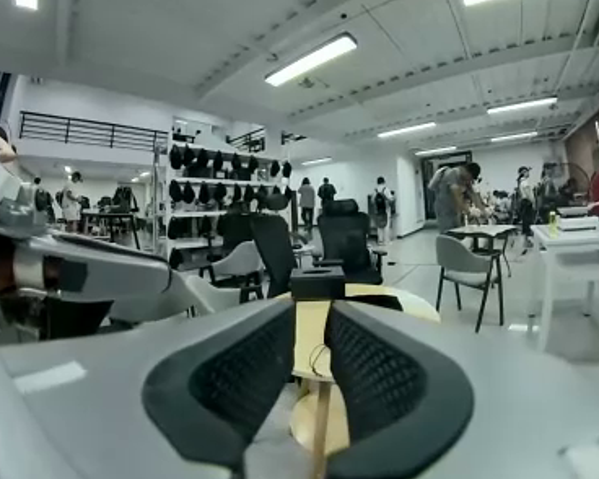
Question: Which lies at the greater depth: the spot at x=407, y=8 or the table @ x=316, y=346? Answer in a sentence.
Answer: Of the spot at x=407, y=8 and the table @ x=316, y=346, the one farther from the camera is the spot at x=407, y=8.

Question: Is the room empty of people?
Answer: No, several people are there.

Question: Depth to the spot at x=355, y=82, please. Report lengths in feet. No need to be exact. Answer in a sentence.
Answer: The depth of the spot at x=355, y=82 is 10 feet.

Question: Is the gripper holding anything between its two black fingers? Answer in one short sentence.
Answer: No, the gripper's fingers are open and not holding anything.

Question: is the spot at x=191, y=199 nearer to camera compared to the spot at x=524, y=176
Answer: yep

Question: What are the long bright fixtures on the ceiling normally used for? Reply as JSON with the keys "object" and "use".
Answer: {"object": "ceiling light", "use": "lighting the room"}

